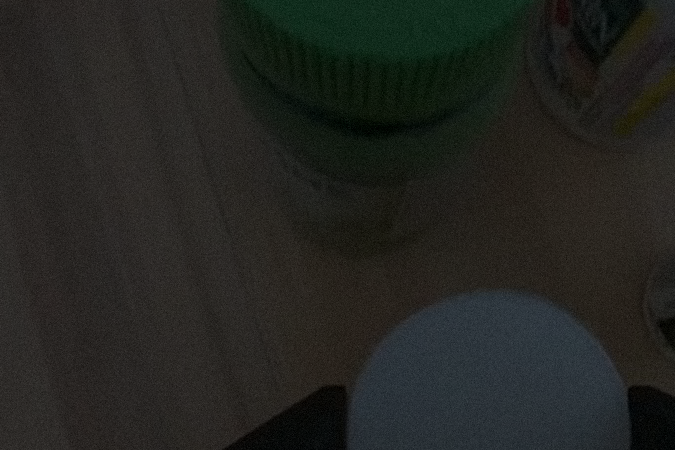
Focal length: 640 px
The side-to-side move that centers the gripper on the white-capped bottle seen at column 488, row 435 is 0.2 cm left.
